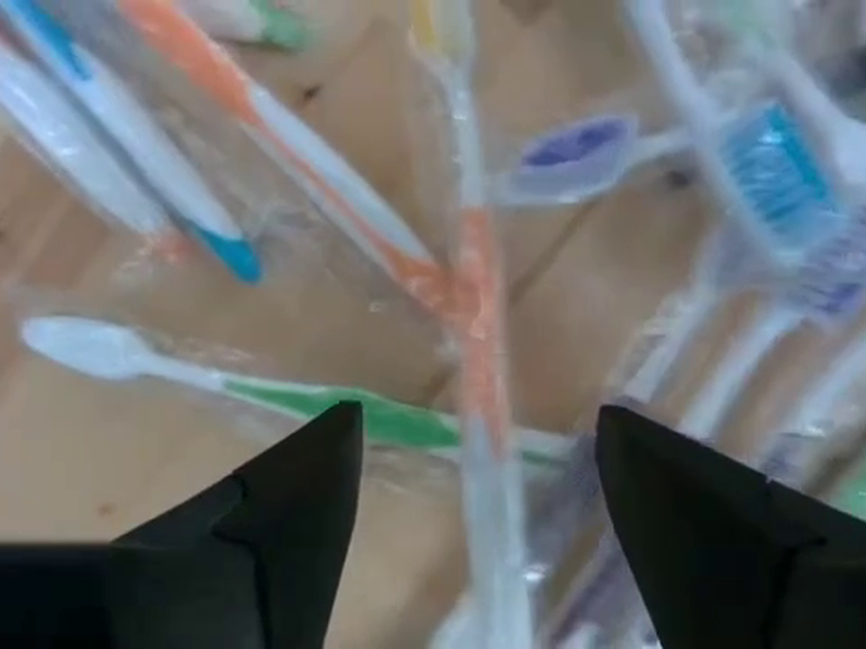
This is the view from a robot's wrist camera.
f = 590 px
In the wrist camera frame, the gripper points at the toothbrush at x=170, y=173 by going up.
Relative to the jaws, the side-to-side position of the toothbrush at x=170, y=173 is 0.075 meters to the left.
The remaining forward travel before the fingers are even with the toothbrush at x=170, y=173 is 0.055 meters.
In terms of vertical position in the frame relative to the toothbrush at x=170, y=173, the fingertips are further down.
